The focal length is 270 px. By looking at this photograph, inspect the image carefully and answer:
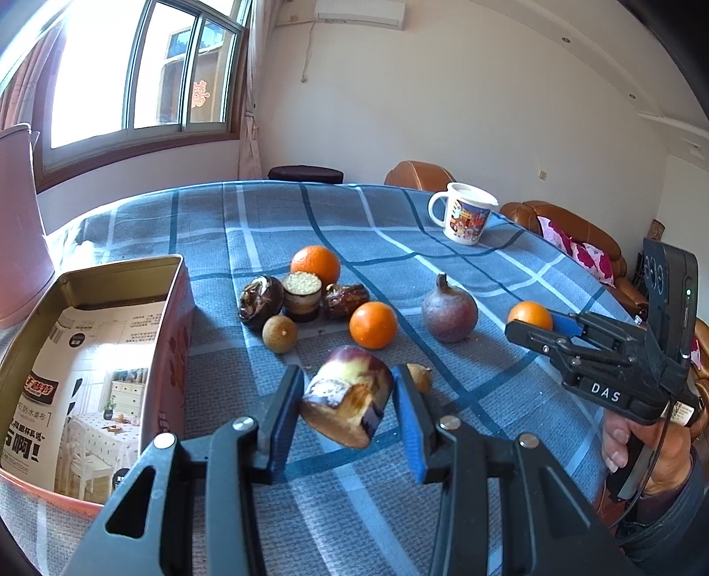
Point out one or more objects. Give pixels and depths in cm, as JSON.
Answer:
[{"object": "cartoon mug", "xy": [463, 215], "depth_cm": 43.3}, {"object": "open tin box", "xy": [115, 283], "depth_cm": 18.1}, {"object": "reddish pomegranate-like fruit", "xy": [449, 312], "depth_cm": 20.5}, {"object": "blue checked tablecloth", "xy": [511, 395], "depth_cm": 18.1}]

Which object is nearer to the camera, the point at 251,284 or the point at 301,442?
the point at 301,442

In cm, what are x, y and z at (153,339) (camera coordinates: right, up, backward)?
(-15.3, -2.9, -17.4)

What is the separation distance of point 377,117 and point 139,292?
250.0 centimetres

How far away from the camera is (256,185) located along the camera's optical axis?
38.5 cm

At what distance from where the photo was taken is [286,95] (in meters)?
1.906

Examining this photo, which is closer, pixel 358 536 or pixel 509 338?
pixel 358 536

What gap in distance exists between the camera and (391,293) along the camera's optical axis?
11.05 inches

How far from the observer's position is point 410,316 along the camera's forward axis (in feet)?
0.825

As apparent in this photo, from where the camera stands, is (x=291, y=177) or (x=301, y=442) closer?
(x=301, y=442)

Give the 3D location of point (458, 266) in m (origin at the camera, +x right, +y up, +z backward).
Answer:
(0.164, 0.053, -0.371)

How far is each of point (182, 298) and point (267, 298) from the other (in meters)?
0.067

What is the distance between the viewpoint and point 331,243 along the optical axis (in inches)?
14.47

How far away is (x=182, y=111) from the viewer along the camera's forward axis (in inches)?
46.12

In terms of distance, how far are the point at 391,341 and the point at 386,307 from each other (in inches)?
1.26

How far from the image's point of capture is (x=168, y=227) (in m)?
0.305

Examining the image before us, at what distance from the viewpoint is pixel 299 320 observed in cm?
22.3

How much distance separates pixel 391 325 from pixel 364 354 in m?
0.097
